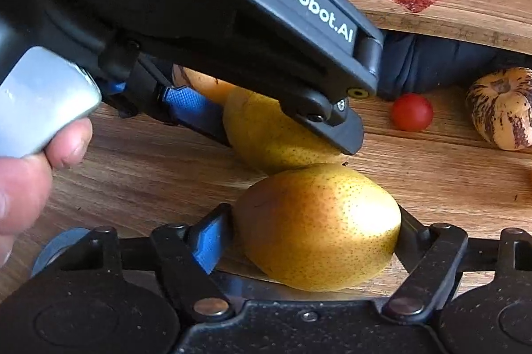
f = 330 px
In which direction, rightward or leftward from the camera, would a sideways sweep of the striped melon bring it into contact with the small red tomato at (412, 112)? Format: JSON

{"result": "leftward"}

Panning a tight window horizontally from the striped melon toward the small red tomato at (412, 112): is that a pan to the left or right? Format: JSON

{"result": "left"}

